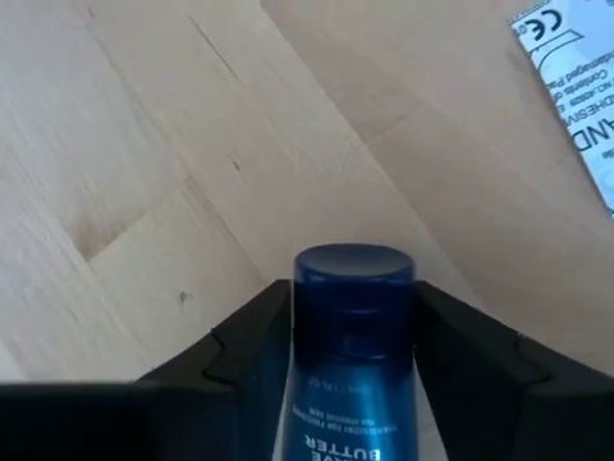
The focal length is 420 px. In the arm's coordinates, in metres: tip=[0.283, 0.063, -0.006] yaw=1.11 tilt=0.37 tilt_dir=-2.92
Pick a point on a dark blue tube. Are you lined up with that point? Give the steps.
Dark blue tube: pixel (349, 414)
Going straight down, the gripper lands at: (355, 299)
Gap right in the picture ≈ 0.003 m
Gap up in the picture ≈ -0.019 m
Picture right, in the arm's axes = (cos(yaw), sin(yaw)) = (cos(1.11), sin(1.11)) = (0.445, 0.896)
Picture up, in the arm's axes = (-sin(yaw), cos(yaw)) = (-0.896, 0.445)
Move = gap right * picture right + gap up * picture up = 0.003 * (0.445, 0.896) + (-0.019) * (-0.896, 0.445) = (0.018, -0.006) m
New position = tip + move = (0.283, 0.063) + (0.018, -0.006) = (0.301, 0.057) m
Length of the move = sqrt(0.018^2 + (-0.006)^2) = 0.019 m
Lined up (within 0.02 m)? 0.019 < 0.02, so yes
